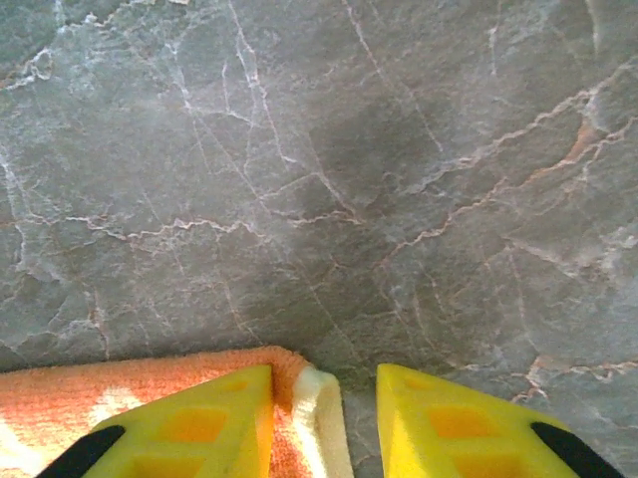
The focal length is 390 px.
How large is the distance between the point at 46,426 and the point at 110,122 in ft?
0.265

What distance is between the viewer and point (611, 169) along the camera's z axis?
77 mm

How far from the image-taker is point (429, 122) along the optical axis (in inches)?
3.17

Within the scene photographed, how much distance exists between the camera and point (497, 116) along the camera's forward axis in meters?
0.078

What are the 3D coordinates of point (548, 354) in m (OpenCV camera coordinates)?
(0.050, 0.026, 0.086)

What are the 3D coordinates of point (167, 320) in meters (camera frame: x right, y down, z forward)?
(-0.040, 0.022, 0.099)

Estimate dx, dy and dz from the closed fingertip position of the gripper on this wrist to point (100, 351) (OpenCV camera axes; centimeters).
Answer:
(-6.0, -0.4, 1.1)

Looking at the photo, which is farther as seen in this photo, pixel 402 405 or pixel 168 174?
pixel 168 174

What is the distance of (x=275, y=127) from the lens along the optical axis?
8.5 cm

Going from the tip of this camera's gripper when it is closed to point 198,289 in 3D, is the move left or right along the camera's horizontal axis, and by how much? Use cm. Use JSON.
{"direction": "left", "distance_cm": 3.1}

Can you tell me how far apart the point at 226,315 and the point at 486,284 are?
0.061 meters

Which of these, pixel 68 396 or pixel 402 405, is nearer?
pixel 402 405

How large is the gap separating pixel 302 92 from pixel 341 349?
59 mm

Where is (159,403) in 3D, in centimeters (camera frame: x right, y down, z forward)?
(-3.0, 3.1, 7.2)

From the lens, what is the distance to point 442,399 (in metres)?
0.073

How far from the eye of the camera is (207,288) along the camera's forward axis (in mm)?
96

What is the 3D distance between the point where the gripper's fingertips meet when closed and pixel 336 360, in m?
0.006

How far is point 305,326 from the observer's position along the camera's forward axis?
0.094m

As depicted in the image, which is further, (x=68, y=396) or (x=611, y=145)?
(x=68, y=396)

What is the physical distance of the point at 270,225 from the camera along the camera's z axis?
0.090m

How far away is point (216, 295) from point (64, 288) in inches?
1.68

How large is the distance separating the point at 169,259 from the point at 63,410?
50mm

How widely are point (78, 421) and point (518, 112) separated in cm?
12.8

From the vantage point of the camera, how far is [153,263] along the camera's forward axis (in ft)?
0.316
